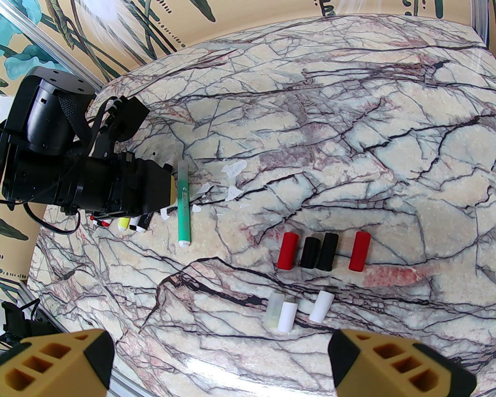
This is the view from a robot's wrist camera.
As seen from the camera, a string stretched from the gripper to the white cap seen at (x=324, y=299) would run in which direction, right or left?
[a] left
[b] right
[b]
From the camera's view, to sweep the white cap seen at (x=324, y=299) away from the gripper, do you sweep to the right?
[a] yes
[b] no
[a]
